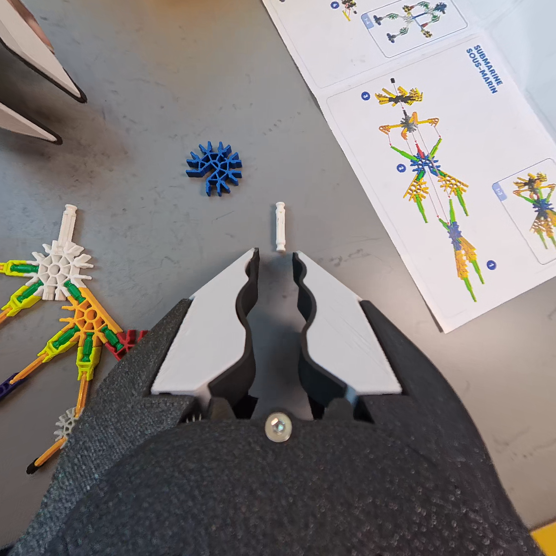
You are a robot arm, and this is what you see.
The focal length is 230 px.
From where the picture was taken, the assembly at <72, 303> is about 15 centimeters away.
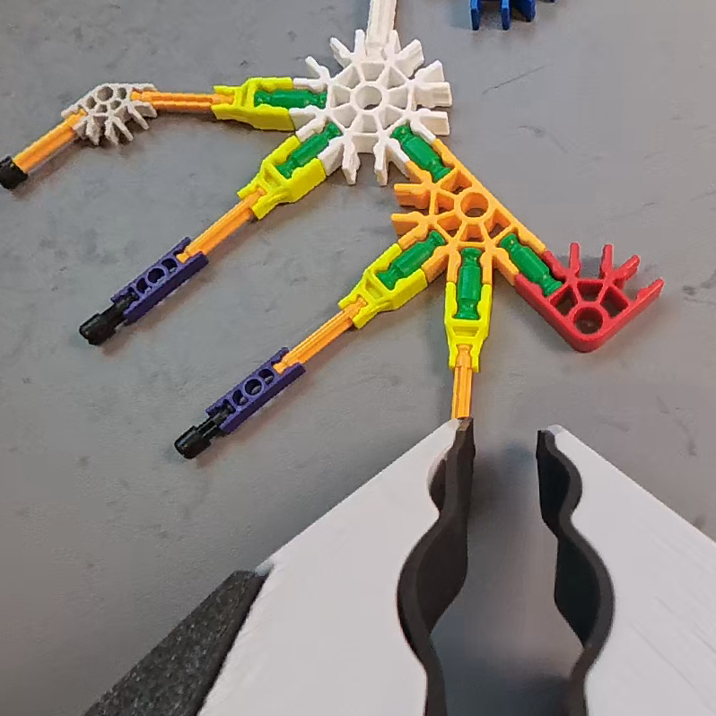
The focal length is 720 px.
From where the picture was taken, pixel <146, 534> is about 17 centimeters away.
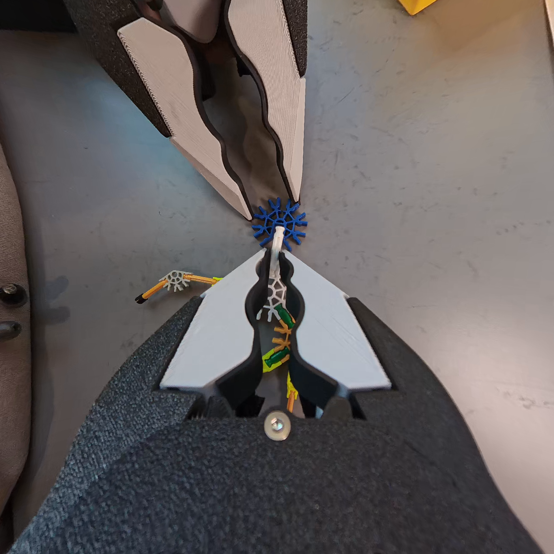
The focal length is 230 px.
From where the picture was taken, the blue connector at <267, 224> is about 16 centimeters away.
